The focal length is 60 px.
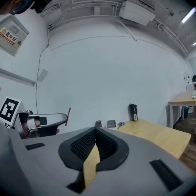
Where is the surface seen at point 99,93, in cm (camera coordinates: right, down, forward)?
(2.4, -5.0, 64.8)

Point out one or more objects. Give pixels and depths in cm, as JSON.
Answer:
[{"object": "box", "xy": [110, 123], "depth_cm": 55.8}]

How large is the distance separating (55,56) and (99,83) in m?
0.857

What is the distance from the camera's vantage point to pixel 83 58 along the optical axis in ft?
2.244

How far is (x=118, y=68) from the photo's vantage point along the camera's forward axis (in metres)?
0.682

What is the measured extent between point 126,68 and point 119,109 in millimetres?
543

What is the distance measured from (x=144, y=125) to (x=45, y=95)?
1205 mm

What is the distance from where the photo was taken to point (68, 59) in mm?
681

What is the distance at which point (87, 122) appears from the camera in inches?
24.32

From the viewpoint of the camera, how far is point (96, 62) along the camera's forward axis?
2.233 ft

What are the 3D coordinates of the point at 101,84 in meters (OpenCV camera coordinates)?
(0.042, -0.153, 0.657)

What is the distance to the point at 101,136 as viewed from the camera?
8.5 centimetres

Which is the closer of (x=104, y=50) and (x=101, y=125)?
(x=101, y=125)

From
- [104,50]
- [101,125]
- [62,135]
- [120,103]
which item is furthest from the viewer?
[104,50]

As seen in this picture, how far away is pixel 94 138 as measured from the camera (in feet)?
0.312

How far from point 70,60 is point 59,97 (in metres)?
0.532

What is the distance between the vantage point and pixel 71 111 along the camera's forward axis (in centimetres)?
62.3

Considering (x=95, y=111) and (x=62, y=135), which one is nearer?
(x=62, y=135)
